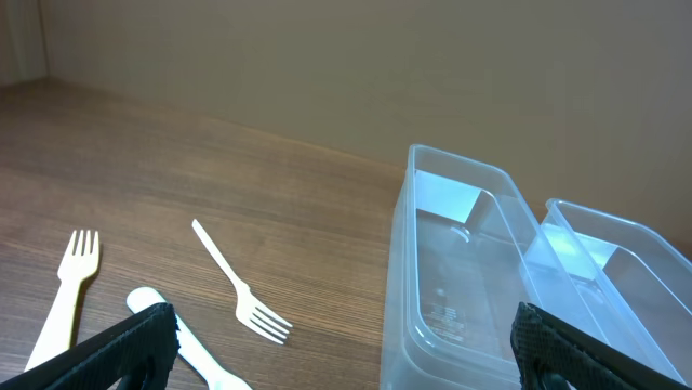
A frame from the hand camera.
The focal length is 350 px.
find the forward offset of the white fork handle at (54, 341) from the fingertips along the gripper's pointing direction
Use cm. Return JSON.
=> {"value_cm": 9.3}
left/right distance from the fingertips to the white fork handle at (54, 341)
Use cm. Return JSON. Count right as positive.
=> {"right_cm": -19.3}
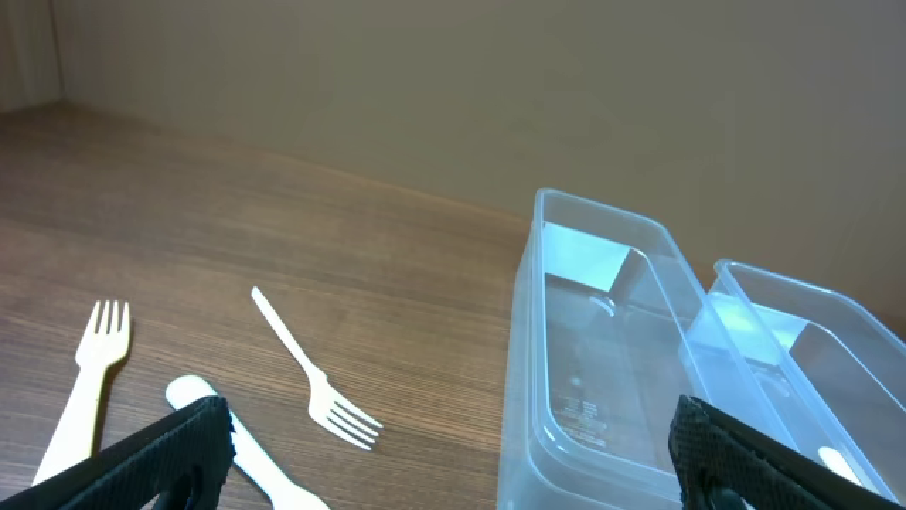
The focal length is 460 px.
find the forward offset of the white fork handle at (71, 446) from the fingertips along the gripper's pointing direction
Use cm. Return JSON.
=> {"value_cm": 9.3}
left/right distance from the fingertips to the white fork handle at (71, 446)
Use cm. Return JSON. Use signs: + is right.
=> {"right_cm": -19.3}
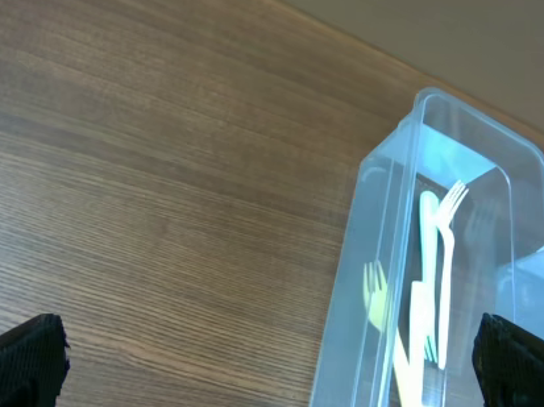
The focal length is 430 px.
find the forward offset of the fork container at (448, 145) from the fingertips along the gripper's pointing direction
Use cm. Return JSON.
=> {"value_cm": 27.9}
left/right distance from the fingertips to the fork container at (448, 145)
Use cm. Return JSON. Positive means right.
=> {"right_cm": 15.4}
